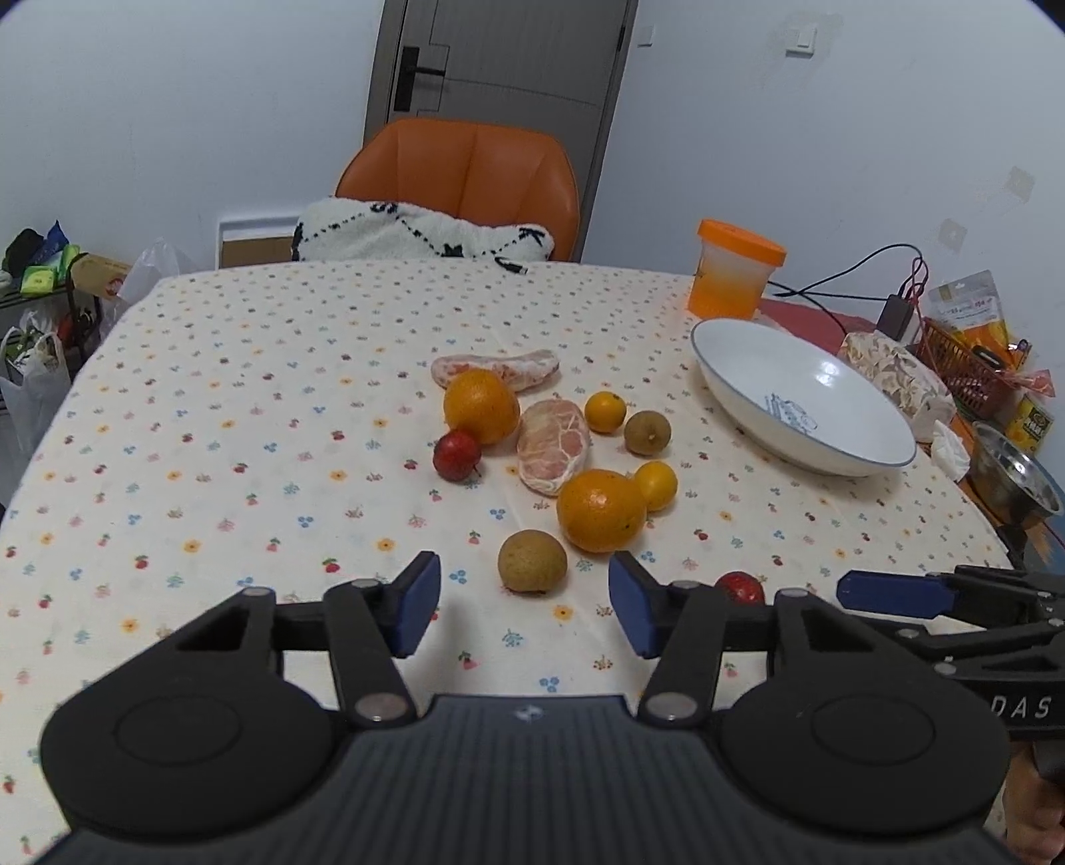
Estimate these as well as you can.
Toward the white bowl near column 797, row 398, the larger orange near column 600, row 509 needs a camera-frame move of 20.2 cm to the right, 6.7 cm up and 17.9 cm forward.
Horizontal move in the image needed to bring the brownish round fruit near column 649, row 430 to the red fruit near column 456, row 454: left.
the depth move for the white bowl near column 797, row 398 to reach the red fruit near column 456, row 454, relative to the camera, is closer
